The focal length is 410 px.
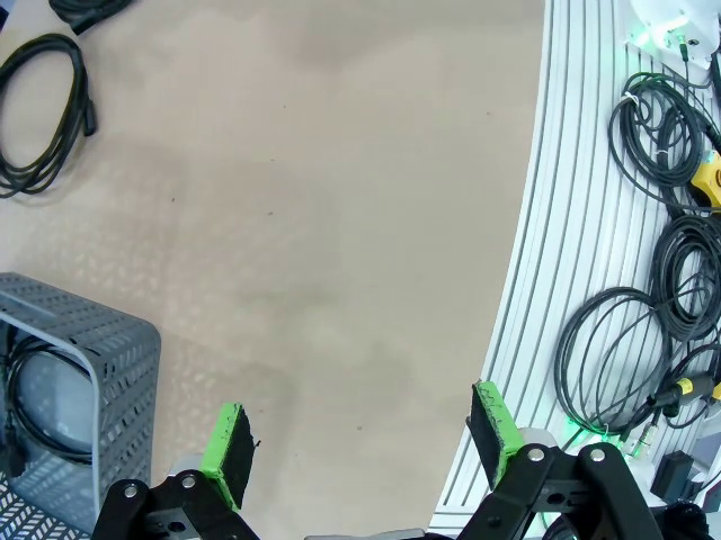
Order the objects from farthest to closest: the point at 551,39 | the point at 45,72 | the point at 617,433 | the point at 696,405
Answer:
the point at 696,405
the point at 617,433
the point at 551,39
the point at 45,72

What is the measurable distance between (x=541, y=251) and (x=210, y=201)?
15.84 inches

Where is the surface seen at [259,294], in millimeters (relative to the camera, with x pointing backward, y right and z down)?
(-322, -80, 16)

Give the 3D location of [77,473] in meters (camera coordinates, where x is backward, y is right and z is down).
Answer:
(-0.317, -0.296, 0.210)

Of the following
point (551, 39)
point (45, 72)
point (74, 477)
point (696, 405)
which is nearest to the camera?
point (45, 72)

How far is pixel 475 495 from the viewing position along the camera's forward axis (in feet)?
1.716

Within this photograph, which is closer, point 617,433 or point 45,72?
point 45,72

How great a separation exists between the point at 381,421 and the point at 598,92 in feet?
1.742

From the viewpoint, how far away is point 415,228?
1.077 feet

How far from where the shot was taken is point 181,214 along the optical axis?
31.1 cm

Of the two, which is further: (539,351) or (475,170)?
(539,351)

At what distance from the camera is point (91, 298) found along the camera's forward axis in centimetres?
31.0

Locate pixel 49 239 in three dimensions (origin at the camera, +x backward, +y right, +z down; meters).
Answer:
(-0.301, -0.288, -0.033)

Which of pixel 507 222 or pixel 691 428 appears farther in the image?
pixel 691 428

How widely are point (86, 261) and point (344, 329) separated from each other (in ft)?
0.784

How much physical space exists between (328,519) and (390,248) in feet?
0.874

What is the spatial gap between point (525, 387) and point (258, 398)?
14.40 inches

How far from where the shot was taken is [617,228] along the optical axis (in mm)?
499

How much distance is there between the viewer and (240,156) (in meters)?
0.311

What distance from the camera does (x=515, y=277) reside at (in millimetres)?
493

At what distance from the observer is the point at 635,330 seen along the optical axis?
513mm

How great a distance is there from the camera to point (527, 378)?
50.9 cm

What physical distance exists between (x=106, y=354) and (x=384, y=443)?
243 millimetres
